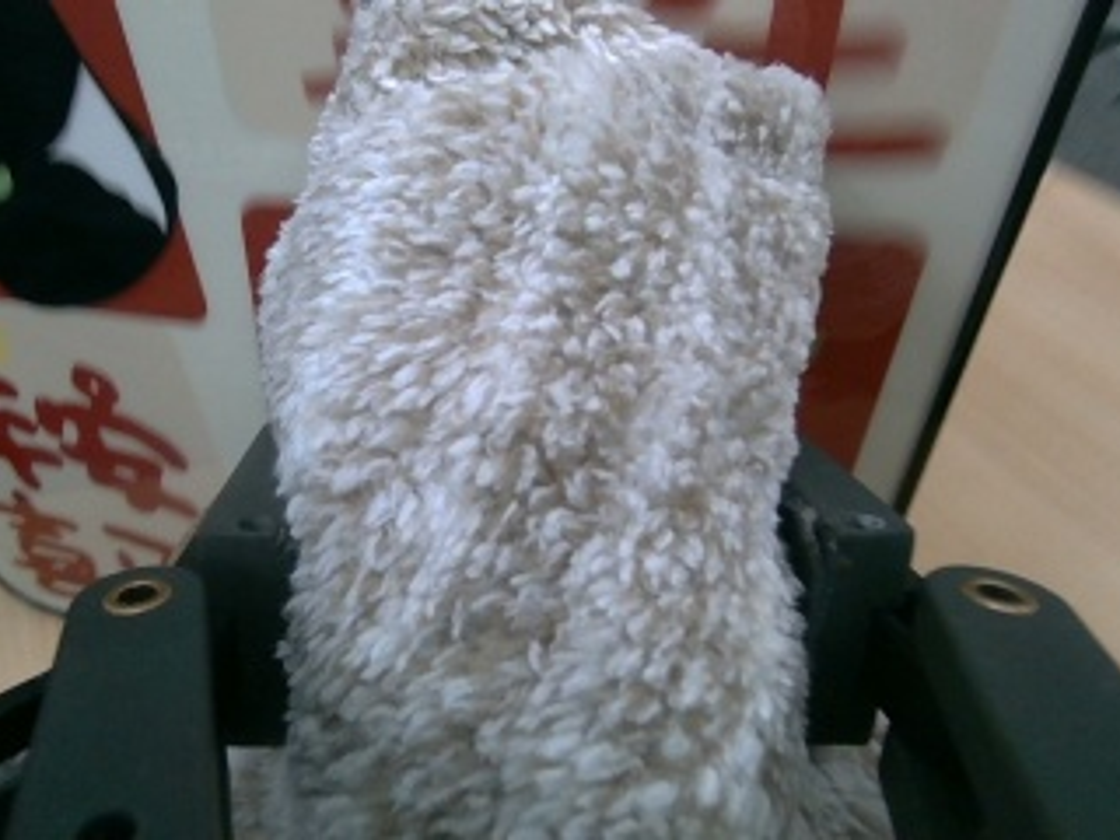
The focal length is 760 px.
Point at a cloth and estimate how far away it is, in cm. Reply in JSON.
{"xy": [540, 404], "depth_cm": 7.0}
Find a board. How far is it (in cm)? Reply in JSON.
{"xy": [68, 351], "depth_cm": 20.2}
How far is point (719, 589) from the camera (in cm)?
6.9
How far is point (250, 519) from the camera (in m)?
0.076
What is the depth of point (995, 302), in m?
0.308
